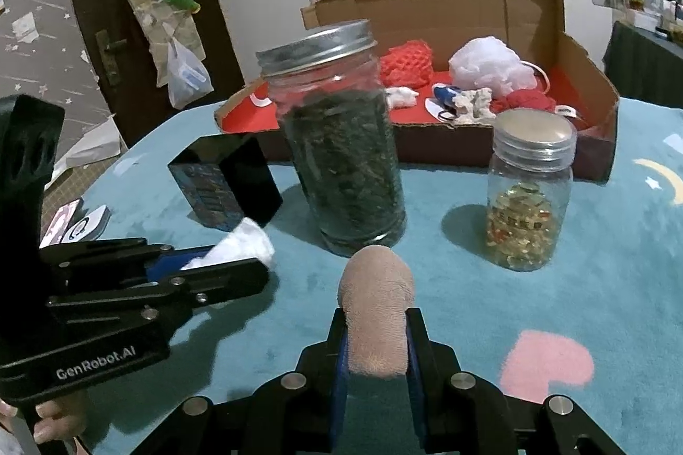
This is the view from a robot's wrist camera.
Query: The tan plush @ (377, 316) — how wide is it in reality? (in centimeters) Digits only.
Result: 2
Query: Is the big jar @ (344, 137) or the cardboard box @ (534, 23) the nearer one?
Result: big jar
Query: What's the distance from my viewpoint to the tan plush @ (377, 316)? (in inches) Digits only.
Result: 4
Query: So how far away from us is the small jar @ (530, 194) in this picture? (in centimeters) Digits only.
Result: 13
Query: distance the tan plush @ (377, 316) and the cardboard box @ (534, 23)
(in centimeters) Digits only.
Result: 43
